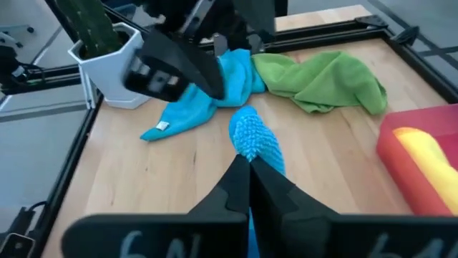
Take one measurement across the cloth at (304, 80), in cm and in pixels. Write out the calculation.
Real size ≈ 21.8 cm
Edges: (262, 79), (379, 83)
Size in the image = √((379 − 262)² + (83 − 79)²) = 117 px
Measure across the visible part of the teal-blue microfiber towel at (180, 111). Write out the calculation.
Real size ≈ 29.1 cm
Edges: (140, 138), (253, 66)
Size in the image = √((253 − 140)² + (138 − 66)²) = 134 px
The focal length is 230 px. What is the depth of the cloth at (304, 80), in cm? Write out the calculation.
Depth = focal length × real size ÷ size in the image = 230 × 21.8 ÷ 117 = 42.9 cm
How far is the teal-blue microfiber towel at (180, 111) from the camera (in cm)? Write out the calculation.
Depth = focal length × real size ÷ size in the image = 230 × 29.1 ÷ 134 = 49.9 cm
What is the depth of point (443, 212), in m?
0.270
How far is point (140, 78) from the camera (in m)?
0.207
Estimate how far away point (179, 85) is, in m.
0.232
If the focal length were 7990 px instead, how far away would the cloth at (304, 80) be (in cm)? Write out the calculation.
Depth = focal length × real size ÷ size in the image = 7990 × 21.8 ÷ 117 = 1488.7 cm
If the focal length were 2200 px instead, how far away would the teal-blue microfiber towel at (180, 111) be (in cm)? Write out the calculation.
Depth = focal length × real size ÷ size in the image = 2200 × 29.1 ÷ 134 = 477.8 cm
